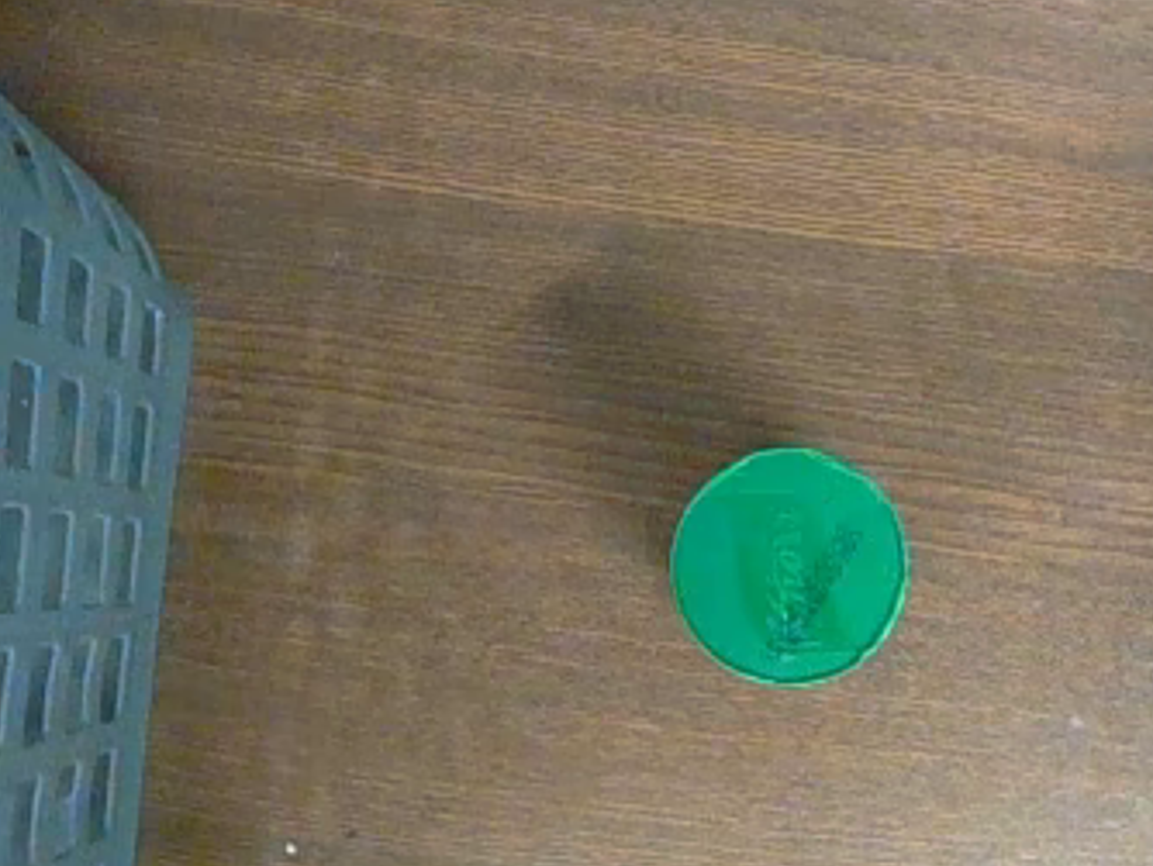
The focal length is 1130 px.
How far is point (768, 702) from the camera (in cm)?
39.3
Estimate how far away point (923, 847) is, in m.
0.390
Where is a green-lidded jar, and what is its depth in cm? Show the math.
Pixel: (792, 557)
Opposite edges: (671, 567), (906, 567)
Apparent span = 906 − 671 = 235 px
Actual span ≈ 6.5 cm
Depth = focal length × actual span ÷ apparent span = 1130 × 6.5 ÷ 235 = 31.3 cm
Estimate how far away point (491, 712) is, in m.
0.396
